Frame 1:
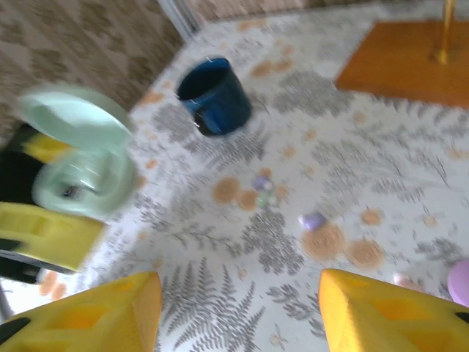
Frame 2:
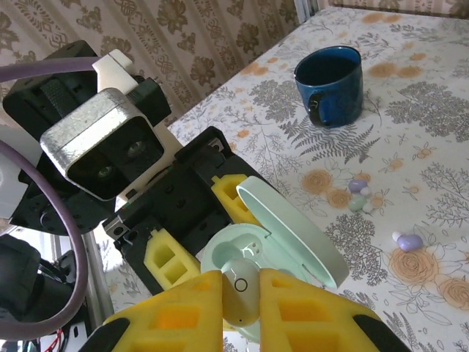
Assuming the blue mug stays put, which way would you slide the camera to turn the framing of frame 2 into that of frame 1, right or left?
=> right
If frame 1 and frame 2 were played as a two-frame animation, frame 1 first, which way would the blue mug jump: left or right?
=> right
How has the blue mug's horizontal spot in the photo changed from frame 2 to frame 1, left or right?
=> left
